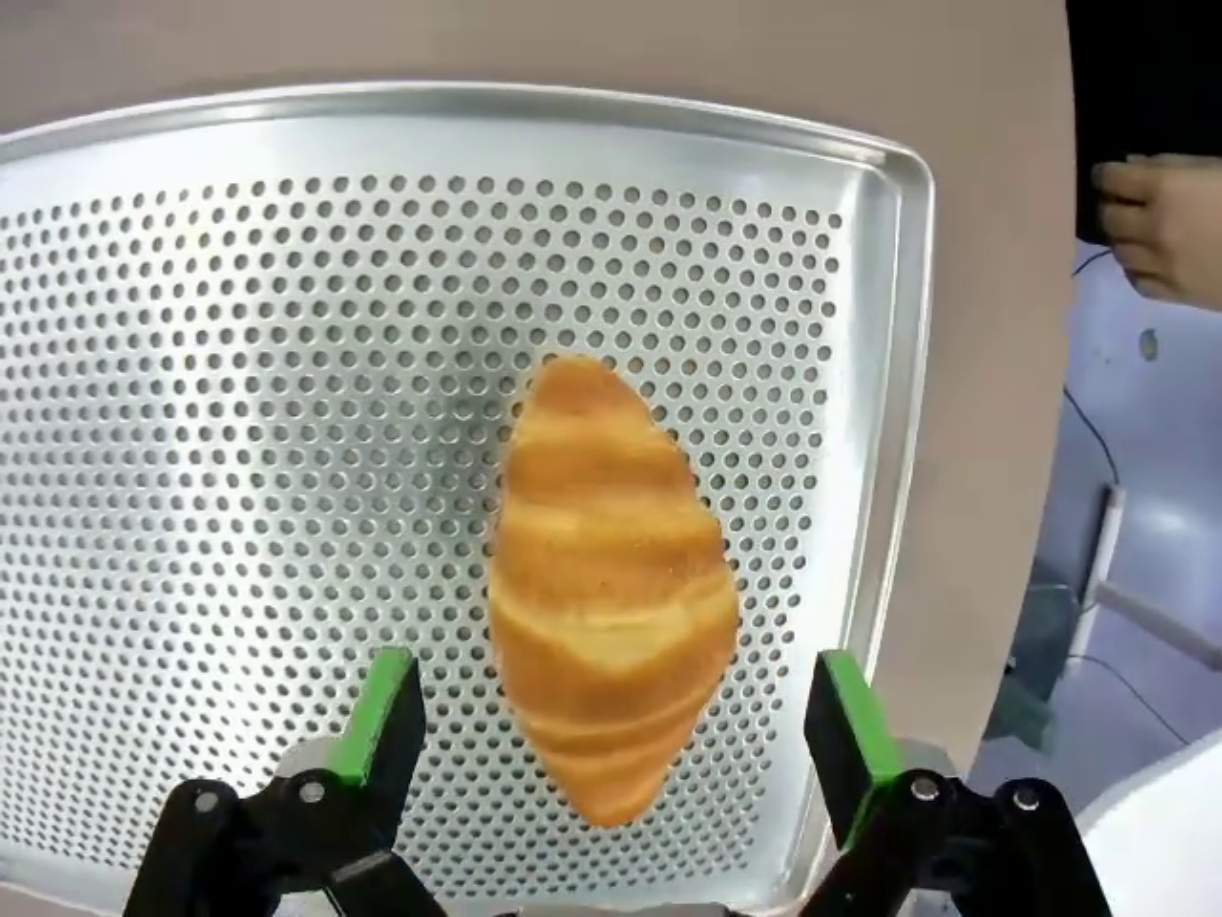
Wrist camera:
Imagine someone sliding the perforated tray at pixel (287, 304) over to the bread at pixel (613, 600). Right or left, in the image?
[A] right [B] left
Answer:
A
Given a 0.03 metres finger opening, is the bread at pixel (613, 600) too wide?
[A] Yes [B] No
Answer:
A
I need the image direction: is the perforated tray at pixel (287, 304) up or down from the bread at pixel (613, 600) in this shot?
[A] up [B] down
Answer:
A
